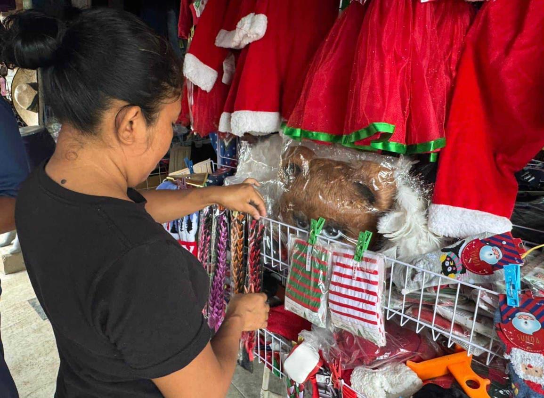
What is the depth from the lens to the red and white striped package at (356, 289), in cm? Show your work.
Edge pixels: (333, 246), (383, 346)
Real size parallel to the image plane: about 24.9 cm
Size in the image = sqrt((383 - 333)^2 + (346 - 246)^2) = 112 px
Focal length: about 370 px
Distance = focal length * real size / size in the image = 370 * 24.9 / 112 = 82.3 cm
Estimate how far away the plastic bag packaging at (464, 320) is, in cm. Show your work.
Edge pixels: (434, 309), (494, 329)
Real size parallel to the image plane: about 12.6 cm
Size in the image = sqrt((494 - 434)^2 + (329 - 309)^2) = 63 px
Distance = focal length * real size / size in the image = 370 * 12.6 / 63 = 74.0 cm
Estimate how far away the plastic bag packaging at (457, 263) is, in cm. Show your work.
Edge pixels: (394, 284), (523, 247)
Real size parallel to the image plane: about 25.7 cm
Size in the image = sqrt((523 - 394)^2 + (284 - 247)^2) = 134 px
Distance = focal length * real size / size in the image = 370 * 25.7 / 134 = 71.0 cm
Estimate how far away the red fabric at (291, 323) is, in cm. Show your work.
Edge pixels: (271, 307), (308, 330)
Real size parallel to the image plane: about 13.5 cm
Size in the image = sqrt((308 - 271)^2 + (330 - 307)^2) = 44 px
Distance = focal length * real size / size in the image = 370 * 13.5 / 44 = 113.5 cm
